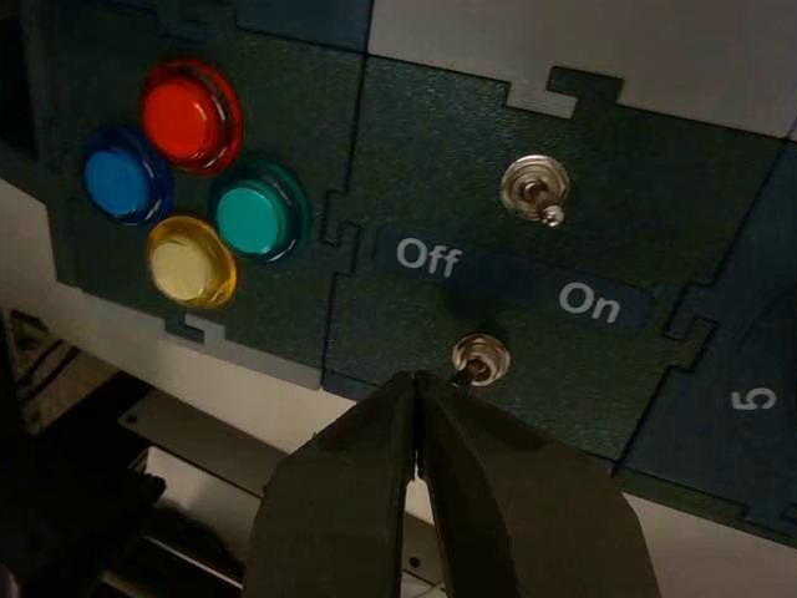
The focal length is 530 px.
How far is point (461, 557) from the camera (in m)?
0.10
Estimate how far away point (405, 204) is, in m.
0.15
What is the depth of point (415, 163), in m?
0.14
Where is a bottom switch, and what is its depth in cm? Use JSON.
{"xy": [485, 356], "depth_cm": 15.7}
